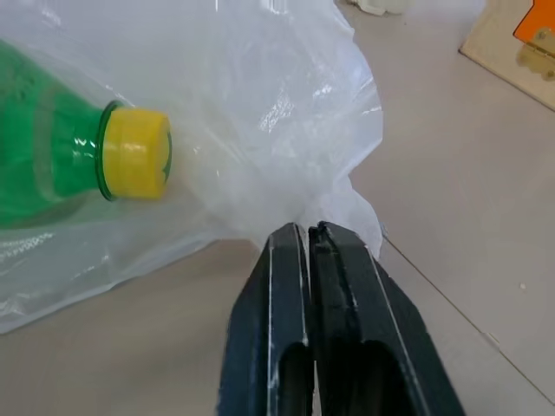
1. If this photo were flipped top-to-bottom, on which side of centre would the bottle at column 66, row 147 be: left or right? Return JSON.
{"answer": "left"}
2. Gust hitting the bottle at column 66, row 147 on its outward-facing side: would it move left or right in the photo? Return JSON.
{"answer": "right"}
